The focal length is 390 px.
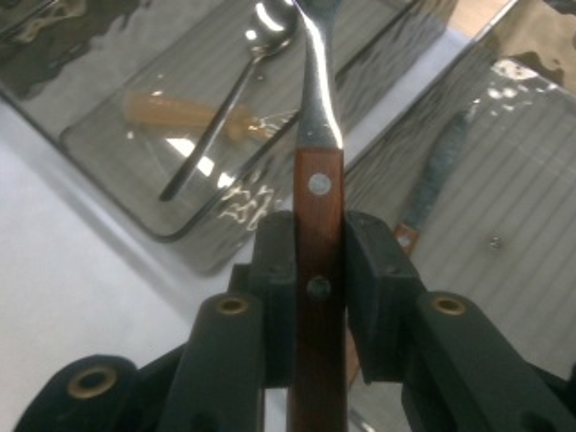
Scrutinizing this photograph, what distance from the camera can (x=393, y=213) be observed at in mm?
238

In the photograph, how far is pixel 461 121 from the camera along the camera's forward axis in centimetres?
26.2

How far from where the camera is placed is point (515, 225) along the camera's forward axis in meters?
0.236

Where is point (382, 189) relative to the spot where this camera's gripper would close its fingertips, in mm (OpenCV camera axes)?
(51, -23, 130)

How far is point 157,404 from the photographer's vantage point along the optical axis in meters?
0.060

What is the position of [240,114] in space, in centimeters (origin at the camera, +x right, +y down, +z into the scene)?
(-3.2, -6.9, 26.4)

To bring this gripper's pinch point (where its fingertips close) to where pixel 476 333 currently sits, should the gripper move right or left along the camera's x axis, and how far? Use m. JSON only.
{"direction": "right", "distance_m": 0.021}

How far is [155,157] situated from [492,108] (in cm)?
22.8

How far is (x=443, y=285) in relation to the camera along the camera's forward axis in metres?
0.224

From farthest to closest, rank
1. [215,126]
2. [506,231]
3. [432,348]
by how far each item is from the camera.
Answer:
[215,126] > [506,231] > [432,348]

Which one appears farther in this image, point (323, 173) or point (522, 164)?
point (522, 164)

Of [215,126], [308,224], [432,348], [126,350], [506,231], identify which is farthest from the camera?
[215,126]

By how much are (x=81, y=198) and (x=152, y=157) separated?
0.168 ft

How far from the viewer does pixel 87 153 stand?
0.259 m

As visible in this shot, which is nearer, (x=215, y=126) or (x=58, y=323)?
(x=58, y=323)

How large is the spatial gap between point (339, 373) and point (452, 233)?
0.175 metres

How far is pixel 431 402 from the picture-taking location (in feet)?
0.203

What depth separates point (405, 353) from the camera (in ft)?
0.233

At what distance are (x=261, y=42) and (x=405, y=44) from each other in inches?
4.01

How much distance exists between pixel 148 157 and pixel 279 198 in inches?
3.74

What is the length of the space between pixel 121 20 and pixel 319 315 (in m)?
0.246

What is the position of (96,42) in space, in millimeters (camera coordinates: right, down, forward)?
(-121, -110, 244)

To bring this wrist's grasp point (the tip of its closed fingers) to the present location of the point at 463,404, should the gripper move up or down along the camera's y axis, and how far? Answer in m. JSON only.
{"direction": "down", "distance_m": 0.017}

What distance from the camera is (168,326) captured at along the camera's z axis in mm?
218

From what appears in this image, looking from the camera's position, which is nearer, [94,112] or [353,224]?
[353,224]

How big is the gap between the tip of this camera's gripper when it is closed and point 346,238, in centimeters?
2.6

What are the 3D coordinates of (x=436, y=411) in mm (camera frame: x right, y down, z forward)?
(23, 30, 60)
